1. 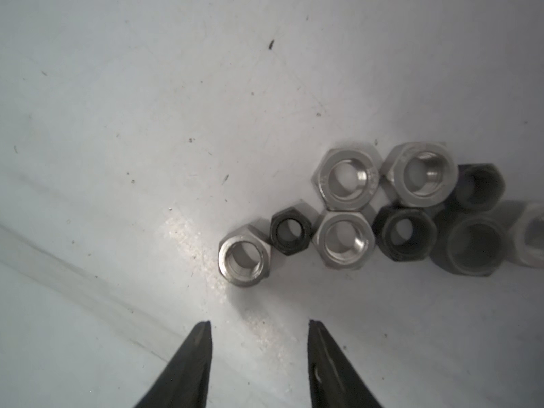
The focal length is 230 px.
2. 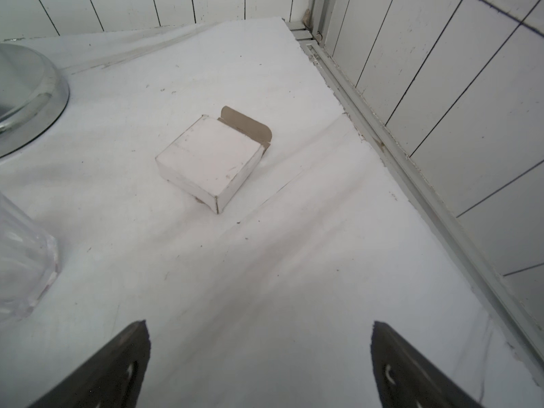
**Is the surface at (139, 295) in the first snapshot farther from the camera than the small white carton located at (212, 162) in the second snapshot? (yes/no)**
no

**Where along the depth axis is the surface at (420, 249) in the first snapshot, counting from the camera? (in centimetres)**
9.8cm

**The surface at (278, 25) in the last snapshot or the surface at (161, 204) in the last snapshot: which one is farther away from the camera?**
the surface at (278, 25) in the last snapshot

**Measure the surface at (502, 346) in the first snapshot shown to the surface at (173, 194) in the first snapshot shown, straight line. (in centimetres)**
16.4cm

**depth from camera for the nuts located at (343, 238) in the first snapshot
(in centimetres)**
10.6cm

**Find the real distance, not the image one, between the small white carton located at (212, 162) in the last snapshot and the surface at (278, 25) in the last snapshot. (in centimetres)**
29.8cm

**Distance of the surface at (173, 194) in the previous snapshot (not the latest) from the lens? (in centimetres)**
11.0cm

